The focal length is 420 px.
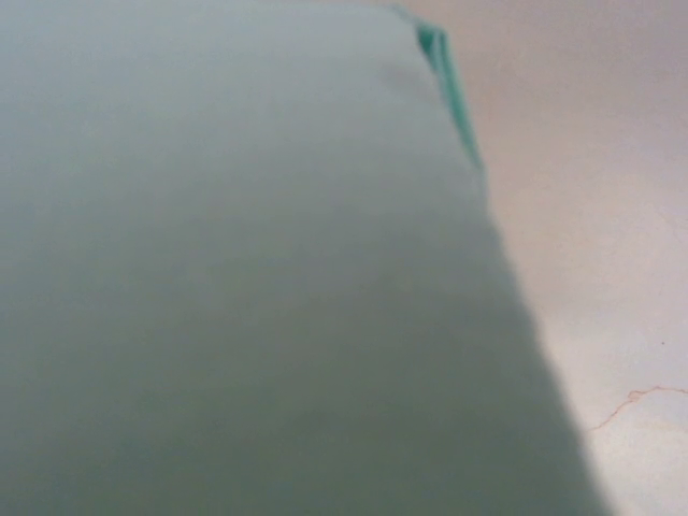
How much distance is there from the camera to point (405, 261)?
110 mm

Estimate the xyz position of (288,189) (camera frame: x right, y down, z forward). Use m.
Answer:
(-0.013, -0.017, 0.104)

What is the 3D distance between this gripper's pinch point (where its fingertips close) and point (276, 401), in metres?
0.017

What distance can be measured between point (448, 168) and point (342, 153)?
0.093 ft

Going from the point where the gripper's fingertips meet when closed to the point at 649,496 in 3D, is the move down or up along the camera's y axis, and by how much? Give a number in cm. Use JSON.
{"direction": "down", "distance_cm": 4.9}

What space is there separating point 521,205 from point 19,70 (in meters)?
0.126

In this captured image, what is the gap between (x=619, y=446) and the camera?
0.456 ft

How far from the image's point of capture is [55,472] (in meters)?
0.091

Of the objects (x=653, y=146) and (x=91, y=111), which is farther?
(x=653, y=146)

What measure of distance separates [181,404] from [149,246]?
3.7 cm

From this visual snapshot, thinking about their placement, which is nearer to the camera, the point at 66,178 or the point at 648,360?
the point at 66,178

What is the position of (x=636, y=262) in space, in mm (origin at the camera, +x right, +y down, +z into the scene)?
(90, 1, 128)

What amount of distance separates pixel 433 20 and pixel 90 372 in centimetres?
11.7

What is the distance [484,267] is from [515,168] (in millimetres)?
28

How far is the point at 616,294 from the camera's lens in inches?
5.06

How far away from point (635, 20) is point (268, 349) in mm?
132

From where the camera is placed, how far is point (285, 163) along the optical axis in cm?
10.4

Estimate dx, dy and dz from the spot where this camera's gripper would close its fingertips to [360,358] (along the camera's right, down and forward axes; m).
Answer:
(0.003, -0.009, 0.011)

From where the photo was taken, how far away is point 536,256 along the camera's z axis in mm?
121

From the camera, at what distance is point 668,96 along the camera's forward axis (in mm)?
121

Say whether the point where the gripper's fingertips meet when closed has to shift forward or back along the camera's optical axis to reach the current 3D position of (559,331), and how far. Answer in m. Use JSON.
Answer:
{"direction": "forward", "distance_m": 0.033}

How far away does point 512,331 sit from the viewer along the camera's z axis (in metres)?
0.121

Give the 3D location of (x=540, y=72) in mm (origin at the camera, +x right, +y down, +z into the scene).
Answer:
(53, -50, 112)

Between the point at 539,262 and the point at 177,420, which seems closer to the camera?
the point at 177,420

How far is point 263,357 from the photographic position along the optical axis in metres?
0.100
